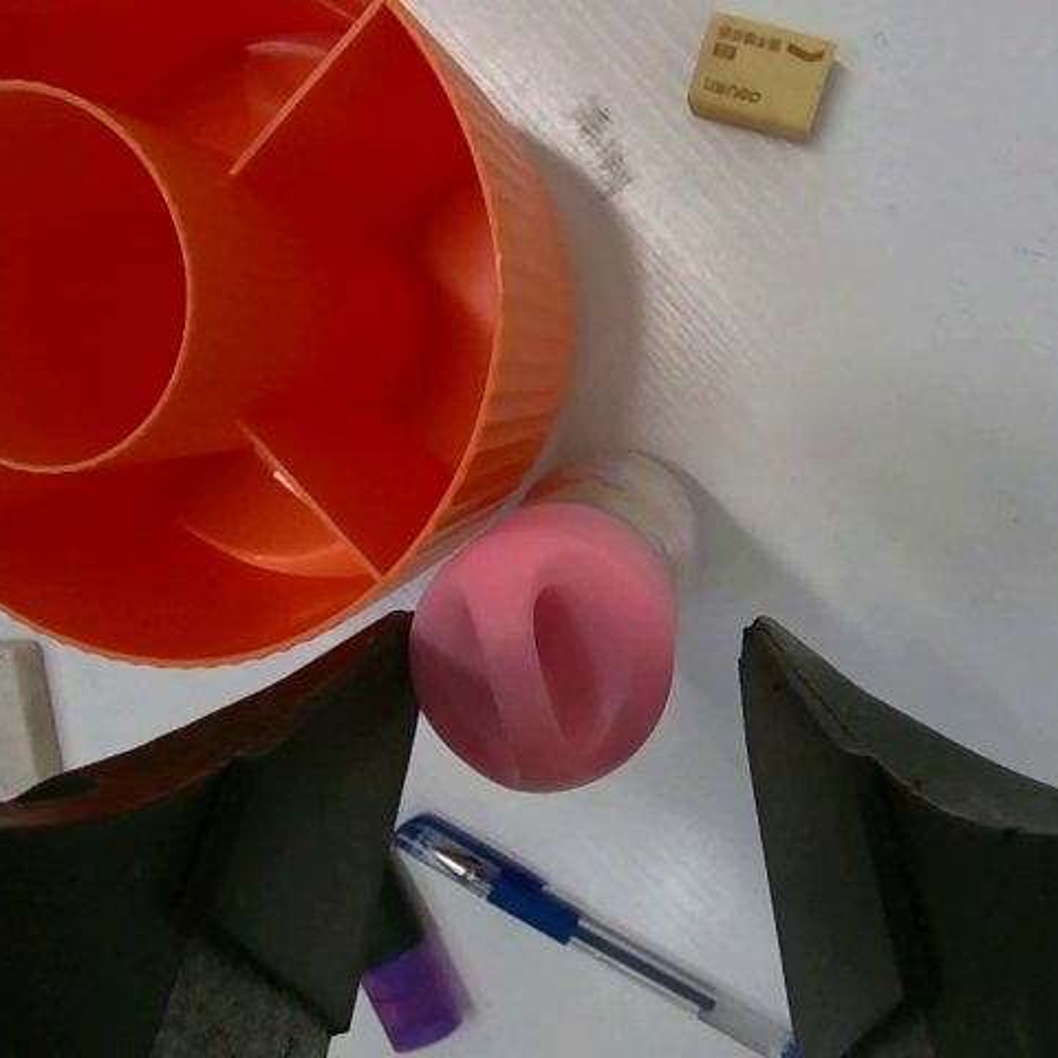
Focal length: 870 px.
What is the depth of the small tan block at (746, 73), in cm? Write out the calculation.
Real size ≈ 3.2 cm
Edge pixels: (700, 62), (824, 93)
Apparent size = √((824 − 700)² + (93 − 62)²) = 128 px
Distance from the camera = focal length × real size / apparent size = 870 × 3.2 / 128 = 21.8 cm
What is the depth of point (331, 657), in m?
0.12
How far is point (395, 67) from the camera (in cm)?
16.1
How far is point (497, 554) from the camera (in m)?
0.13
